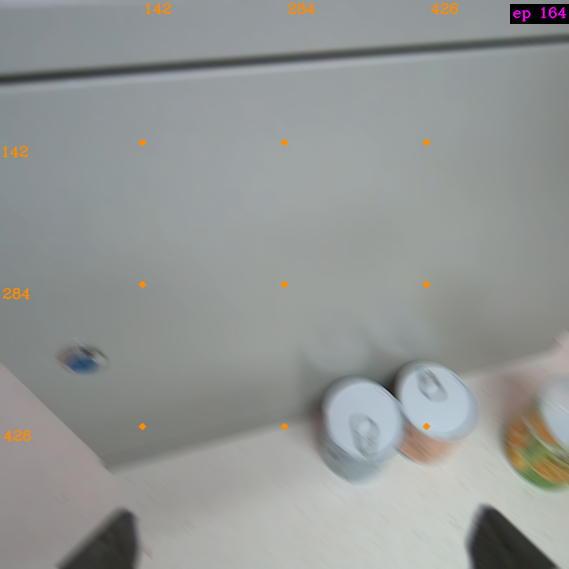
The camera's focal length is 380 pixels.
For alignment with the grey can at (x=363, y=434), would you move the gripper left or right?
right

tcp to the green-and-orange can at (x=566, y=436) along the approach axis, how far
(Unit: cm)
about 18.3 centimeters

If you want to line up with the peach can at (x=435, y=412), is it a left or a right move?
right

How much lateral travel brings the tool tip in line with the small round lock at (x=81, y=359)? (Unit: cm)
left 14.1 centimeters

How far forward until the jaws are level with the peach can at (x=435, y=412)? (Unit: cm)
about 22.1 centimeters

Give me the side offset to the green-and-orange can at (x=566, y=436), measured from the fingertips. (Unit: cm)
right 23.2 centimeters

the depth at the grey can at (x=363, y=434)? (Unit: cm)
about 34.3 centimeters

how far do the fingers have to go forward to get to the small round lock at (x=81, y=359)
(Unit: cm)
about 15.0 centimeters

